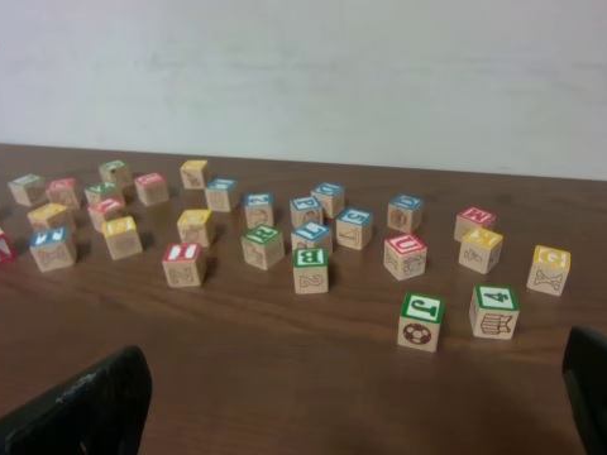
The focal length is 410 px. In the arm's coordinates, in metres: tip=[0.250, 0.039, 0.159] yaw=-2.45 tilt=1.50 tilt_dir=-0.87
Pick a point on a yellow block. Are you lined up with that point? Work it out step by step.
Yellow block: pixel (555, 258)
Going straight down, the gripper lands: below the picture
Error right in the picture ≈ 0.187 m
Error up in the picture ≈ 0.243 m
Picture right, in the arm's axes = (cos(yaw), sin(yaw)) = (cos(-2.45), sin(-2.45)) = (-0.770, -0.638)
Picture up, in the arm's axes = (-sin(yaw), cos(yaw)) = (0.638, -0.770)
Move = error right · picture right + error up · picture up = 0.187 · (-0.770, -0.638) + 0.243 · (0.638, -0.770) = (0.011, -0.306) m
New position = tip + move = (0.250, 0.039) + (0.011, -0.306) = (0.261, -0.267) m
Distance to move = √(0.011² + (-0.306)²) = 0.306 m
Lined up (within 0.02 m)? 0.306 ≥ 0.02, so no
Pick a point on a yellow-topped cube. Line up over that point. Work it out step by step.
Yellow-topped cube: pixel (195, 223)
Going straight down, the gripper lands: below the picture
Error right in the picture ≈ -0.159 m
Error up in the picture ≈ 0.306 m
Picture right, in the arm's axes = (cos(yaw), sin(yaw)) = (cos(-2.45), sin(-2.45)) = (-0.770, -0.638)
Picture up, in the arm's axes = (-sin(yaw), cos(yaw)) = (0.638, -0.770)
Move = error right · picture right + error up · picture up = -0.159 · (-0.770, -0.638) + 0.306 · (0.638, -0.770) = (0.318, -0.134) m
New position = tip + move = (0.250, 0.039) + (0.318, -0.134) = (0.568, -0.095) m
Distance to move = √(0.318² + (-0.134)²) = 0.345 m
Lined up to begin with (within 0.02 m)? 0.345 ≥ 0.02, so no
